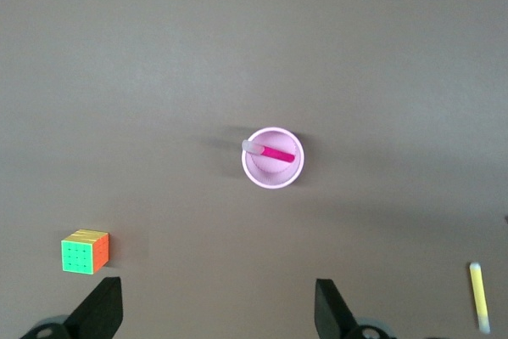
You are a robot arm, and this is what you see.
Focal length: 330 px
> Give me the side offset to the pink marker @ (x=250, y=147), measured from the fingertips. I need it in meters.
0.026 meters to the right.
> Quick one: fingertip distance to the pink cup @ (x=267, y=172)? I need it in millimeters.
~413 millimeters.
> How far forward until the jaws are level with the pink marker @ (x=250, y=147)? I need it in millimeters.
~309 millimeters.
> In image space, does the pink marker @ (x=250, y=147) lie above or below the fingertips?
Above.
